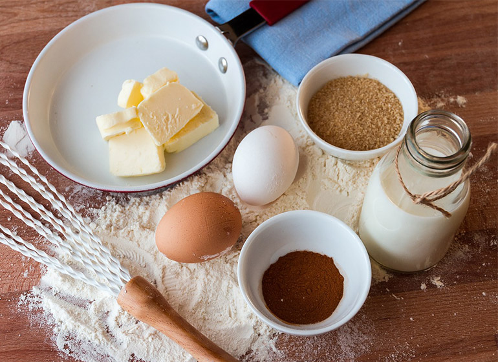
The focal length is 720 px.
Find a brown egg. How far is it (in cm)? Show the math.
Pixel: (198, 228)
Opposite edges: (156, 244), (239, 211)
Size in pixels = √((239 − 156)² + (244 − 211)²) = 89 px
Real size ≈ 5.8 cm
Distance from the camera = focal length × real size / size in pixels = 720 × 5.8 / 89 = 46.9 cm
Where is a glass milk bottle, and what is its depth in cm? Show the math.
Pixel: (420, 174)
Opposite edges: (390, 267), (447, 112)
Size in pixels = √((447 − 390)² + (267 − 112)²) = 165 px
Real size ≈ 9.9 cm
Distance from the camera = focal length × real size / size in pixels = 720 × 9.9 / 165 = 43.2 cm
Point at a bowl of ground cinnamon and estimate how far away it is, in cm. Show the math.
Pixel: (304, 272)
Opposite edges: (238, 260), (369, 284)
Size in pixels = √((369 − 238)² + (284 − 260)²) = 133 px
Real size ≈ 8.5 cm
Distance from the camera = focal length × real size / size in pixels = 720 × 8.5 / 133 = 46.0 cm
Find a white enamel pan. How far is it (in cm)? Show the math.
Pixel: (102, 75)
Opposite edges: (24, 119), (236, 53)
Size in pixels = √((236 − 24)² + (119 − 53)²) = 222 px
Real size ≈ 17.5 cm
Distance from the camera = focal length × real size / size in pixels = 720 × 17.5 / 222 = 56.8 cm
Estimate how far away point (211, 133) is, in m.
0.545
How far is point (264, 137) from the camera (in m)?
0.485
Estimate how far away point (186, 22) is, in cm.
58.1
